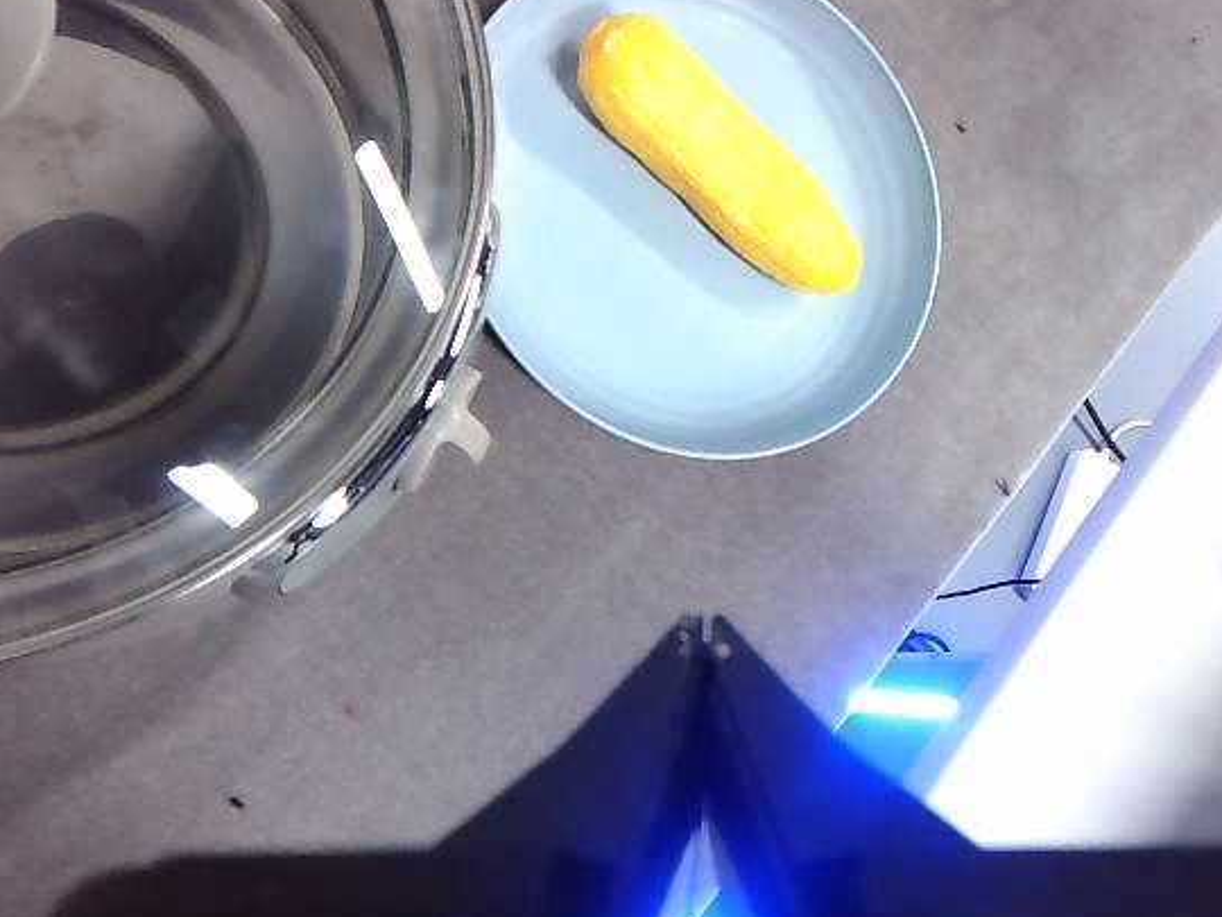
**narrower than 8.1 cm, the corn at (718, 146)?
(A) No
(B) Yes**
B

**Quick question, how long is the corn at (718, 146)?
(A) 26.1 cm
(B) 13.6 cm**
B

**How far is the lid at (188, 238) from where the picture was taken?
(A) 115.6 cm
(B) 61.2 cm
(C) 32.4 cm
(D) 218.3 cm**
C

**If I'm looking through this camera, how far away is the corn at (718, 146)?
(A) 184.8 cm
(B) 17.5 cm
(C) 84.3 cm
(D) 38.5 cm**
D

